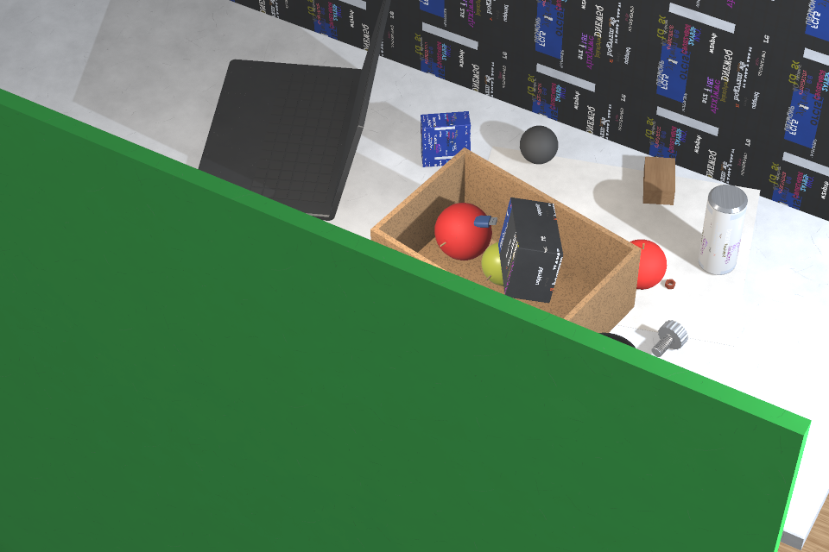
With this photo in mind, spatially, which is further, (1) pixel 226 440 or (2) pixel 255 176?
(2) pixel 255 176

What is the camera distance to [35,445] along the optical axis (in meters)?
2.540

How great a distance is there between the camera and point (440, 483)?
2038mm

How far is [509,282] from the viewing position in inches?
90.26

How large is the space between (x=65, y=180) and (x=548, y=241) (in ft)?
2.109

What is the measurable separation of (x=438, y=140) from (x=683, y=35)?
497 millimetres

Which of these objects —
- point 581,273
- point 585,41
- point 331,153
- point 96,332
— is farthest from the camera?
point 585,41

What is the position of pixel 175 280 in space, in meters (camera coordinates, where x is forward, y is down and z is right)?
(2.026, 0.005, -0.274)

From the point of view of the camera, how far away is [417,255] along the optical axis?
2327mm

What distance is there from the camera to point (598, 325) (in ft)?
7.697

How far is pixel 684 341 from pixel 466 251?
12.65 inches

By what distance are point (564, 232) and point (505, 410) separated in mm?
589

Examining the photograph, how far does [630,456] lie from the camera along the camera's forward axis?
1809mm

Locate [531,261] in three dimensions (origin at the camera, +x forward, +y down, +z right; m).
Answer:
(2.276, -0.018, 0.151)

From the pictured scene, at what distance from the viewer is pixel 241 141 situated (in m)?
2.626

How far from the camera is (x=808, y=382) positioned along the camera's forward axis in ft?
7.648

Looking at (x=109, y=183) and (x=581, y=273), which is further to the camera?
(x=581, y=273)
